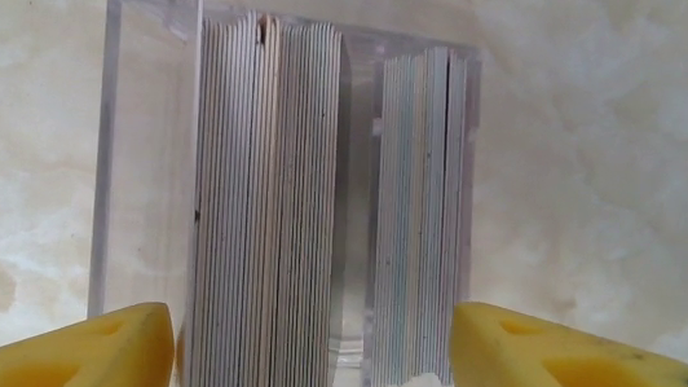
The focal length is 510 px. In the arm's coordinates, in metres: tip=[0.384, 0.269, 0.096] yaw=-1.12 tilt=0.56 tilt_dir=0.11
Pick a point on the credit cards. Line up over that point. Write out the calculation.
Credit cards: at (264, 233)
Where the gripper would land: (298, 307)
Error right in the image ~ -0.007 m
Error up in the image ~ 0.017 m
Image right, in the arm's axes = (cos(yaw), sin(yaw)) = (cos(-1.12), sin(-1.12)) = (0.436, -0.900)
Image up, in the arm's axes = (-sin(yaw), cos(yaw)) = (0.900, 0.436)
Move = error right * image right + error up * image up = -0.007 * (0.436, -0.900) + 0.017 * (0.900, 0.436) = (0.012, 0.014) m
New position = tip + move = (0.384, 0.269) + (0.012, 0.014) = (0.396, 0.283) m
Distance to move = sqrt(0.012**2 + 0.014**2) = 0.018 m
Lined up to begin with (within 0.02 m)? 0.018 < 0.02, so yes
